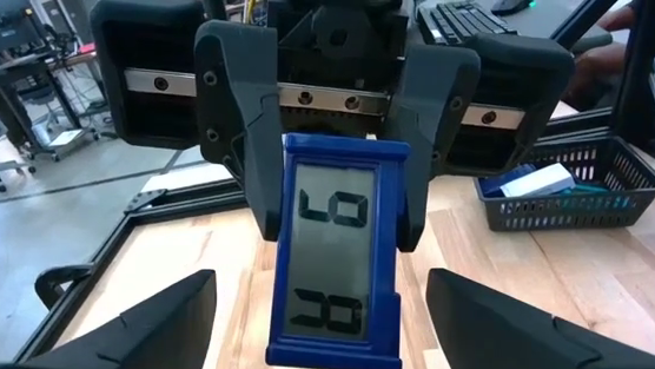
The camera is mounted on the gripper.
What's the straight-line gap from fingertip to the grey digit display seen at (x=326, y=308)? [centimetres]

1.5 cm.

